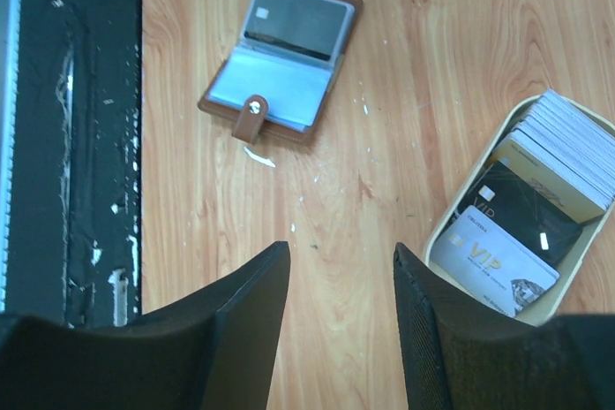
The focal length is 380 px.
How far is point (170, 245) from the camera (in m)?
0.336
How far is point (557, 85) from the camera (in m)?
0.346
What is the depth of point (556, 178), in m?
0.277
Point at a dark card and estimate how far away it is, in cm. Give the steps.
Location: (500, 194)
Edge pixels: (468, 190), (560, 259)
Apparent size = sqrt((560 - 468)**2 + (259 - 190)**2) = 115 px
Actual size ~ 8.8 cm
Depth = focal length * actual size / apparent size = 380 * 8.8 / 115 = 29.1 cm
